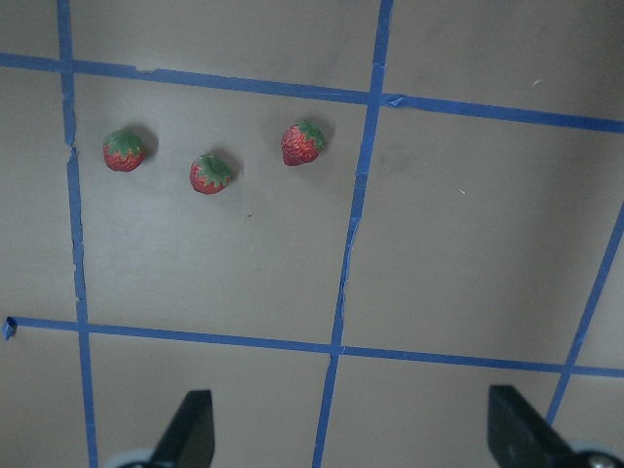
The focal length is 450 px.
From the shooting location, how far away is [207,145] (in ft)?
1.221

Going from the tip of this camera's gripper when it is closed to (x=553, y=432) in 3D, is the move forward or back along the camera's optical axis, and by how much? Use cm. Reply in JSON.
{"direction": "back", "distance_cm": 4.5}

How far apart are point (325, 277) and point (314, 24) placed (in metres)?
0.210

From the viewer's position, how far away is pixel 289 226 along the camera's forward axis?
0.396 meters

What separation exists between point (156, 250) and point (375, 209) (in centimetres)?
19.7

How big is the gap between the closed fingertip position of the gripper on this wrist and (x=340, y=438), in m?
0.351

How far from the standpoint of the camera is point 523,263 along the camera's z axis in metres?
0.410

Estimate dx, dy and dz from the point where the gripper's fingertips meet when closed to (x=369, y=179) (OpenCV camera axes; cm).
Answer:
(3.5, -10.5, 22.3)

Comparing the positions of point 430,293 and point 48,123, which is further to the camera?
point 430,293

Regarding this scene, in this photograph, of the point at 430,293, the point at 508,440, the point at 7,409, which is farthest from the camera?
the point at 7,409

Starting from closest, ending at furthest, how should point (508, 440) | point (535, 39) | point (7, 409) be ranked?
1. point (508, 440)
2. point (535, 39)
3. point (7, 409)

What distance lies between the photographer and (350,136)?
14.60 inches

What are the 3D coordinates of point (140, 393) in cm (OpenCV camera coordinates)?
(-17.3, 15.8, 45.3)

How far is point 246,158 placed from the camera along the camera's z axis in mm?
376

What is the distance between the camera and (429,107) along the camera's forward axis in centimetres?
36.3

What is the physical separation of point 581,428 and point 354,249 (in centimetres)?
31.9

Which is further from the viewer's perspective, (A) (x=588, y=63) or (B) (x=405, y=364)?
(B) (x=405, y=364)

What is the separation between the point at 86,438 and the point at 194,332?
0.178 m

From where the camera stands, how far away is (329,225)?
15.60 inches

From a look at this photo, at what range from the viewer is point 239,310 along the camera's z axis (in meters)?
0.423

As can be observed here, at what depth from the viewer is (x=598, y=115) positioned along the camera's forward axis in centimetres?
36.7

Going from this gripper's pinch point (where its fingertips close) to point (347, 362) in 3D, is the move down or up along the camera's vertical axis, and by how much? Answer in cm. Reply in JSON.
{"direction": "down", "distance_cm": 6.6}

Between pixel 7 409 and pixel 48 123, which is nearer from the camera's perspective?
pixel 48 123

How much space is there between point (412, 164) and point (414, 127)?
30 millimetres

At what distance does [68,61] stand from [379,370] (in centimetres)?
38.3

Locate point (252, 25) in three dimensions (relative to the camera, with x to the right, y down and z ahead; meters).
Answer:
(-0.046, -0.159, 0.342)

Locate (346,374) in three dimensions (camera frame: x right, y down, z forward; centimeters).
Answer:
(3.3, 13.8, 44.8)
